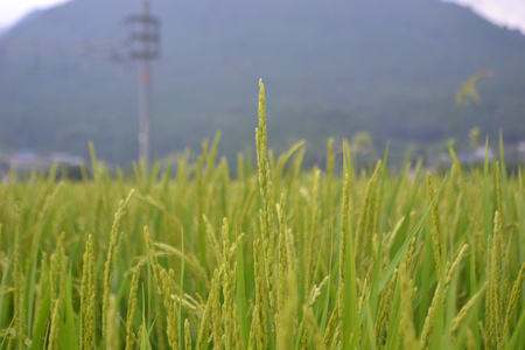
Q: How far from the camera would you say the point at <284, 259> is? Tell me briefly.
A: Its depth is about 914 mm.
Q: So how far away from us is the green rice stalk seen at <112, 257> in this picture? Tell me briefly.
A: It's roughly 993 mm from the lens.
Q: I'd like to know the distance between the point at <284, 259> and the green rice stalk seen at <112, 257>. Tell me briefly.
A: Around 241 mm, point to point.
